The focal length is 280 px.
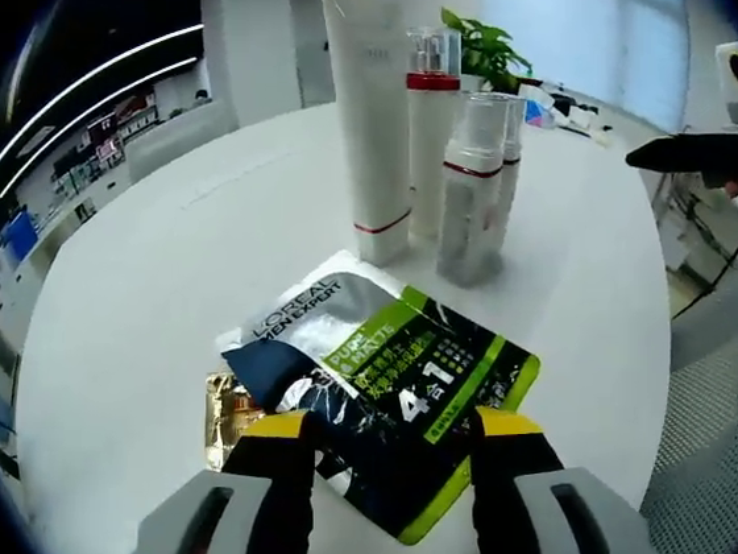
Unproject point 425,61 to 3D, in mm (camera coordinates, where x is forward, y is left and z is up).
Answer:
(139, -34, 142)

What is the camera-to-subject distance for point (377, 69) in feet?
0.383

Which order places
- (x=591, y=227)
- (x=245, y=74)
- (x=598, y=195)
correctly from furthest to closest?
(x=245, y=74), (x=598, y=195), (x=591, y=227)

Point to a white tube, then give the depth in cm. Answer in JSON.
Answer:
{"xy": [367, 115], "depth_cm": 13.0}

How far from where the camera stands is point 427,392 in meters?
0.125

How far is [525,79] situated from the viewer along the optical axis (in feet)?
2.308

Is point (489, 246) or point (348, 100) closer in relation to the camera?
point (348, 100)

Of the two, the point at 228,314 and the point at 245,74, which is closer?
the point at 228,314

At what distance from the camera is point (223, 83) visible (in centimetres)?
184.8

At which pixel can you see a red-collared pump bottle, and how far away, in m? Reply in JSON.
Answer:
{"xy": [431, 128], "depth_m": 0.164}

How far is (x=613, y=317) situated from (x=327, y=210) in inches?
10.71

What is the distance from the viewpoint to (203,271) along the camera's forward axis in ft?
0.731

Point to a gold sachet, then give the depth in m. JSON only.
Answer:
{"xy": [223, 412], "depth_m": 0.126}

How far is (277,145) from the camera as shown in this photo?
0.510m

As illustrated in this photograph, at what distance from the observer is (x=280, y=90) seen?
2212 millimetres

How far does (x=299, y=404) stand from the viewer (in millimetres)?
127

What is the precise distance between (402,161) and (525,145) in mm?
433

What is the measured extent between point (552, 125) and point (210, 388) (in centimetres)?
95.8

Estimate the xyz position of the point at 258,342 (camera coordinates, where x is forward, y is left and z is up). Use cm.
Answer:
(15.8, 6.8, -3.9)

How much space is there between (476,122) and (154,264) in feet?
1.068

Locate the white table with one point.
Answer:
(119, 300)
